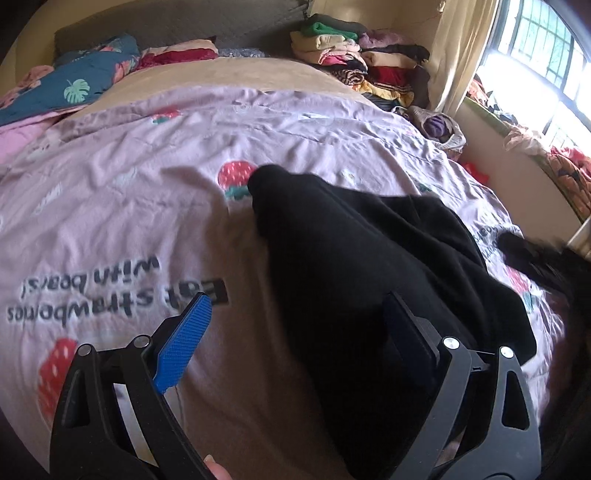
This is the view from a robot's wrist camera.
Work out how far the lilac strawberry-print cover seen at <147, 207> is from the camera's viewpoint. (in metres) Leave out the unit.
0.197

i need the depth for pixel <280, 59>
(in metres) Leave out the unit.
1.179

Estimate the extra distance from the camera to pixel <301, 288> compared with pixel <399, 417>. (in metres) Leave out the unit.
0.060

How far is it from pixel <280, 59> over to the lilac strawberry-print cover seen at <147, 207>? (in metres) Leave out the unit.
1.506

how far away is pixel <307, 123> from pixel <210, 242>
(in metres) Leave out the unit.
0.326

